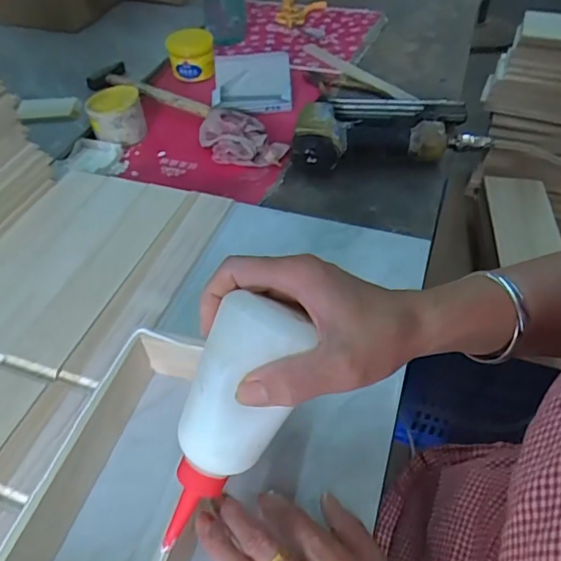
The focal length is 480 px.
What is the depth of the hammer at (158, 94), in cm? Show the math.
Opposite edges: (88, 77), (210, 107)
Physical size parallel to the image plane ~ 20.7 cm
Apparent size = sqrt((210 - 88)**2 + (107 - 77)**2) = 126 px
Distance from the camera = focal length * physical size / apparent size = 480 * 20.7 / 126 = 78.9 cm
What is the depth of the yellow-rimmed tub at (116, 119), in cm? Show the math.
Opposite edges: (86, 113), (144, 113)
Physical size parallel to the image plane ~ 8.8 cm
Apparent size = 144 - 86 = 58 px
Distance from the camera = focal length * physical size / apparent size = 480 * 8.8 / 58 = 72.8 cm
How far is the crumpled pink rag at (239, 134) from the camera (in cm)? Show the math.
Opposite edges: (199, 138), (290, 146)
Physical size parallel to the image plane ~ 13.2 cm
Apparent size = sqrt((290 - 199)**2 + (146 - 138)**2) = 91 px
Distance from the camera = focal length * physical size / apparent size = 480 * 13.2 / 91 = 69.6 cm
